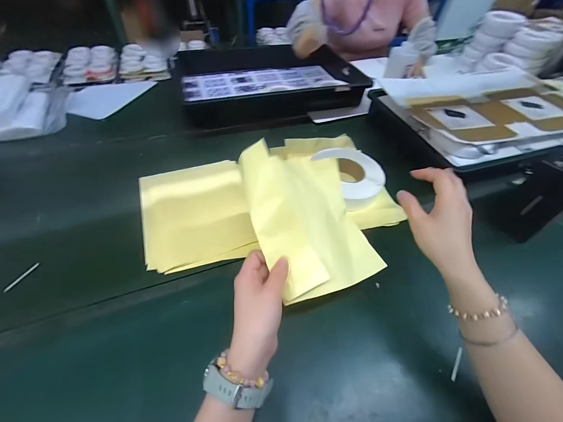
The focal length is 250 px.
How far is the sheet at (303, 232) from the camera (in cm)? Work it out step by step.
Edge pixels: (262, 138), (330, 293)
Physical size ≈ 22.3 cm
Size in the image = √((330 − 262)² + (293 − 138)²) = 169 px
Depth = focal length × physical size / size in the image = 250 × 22.3 / 169 = 33.0 cm
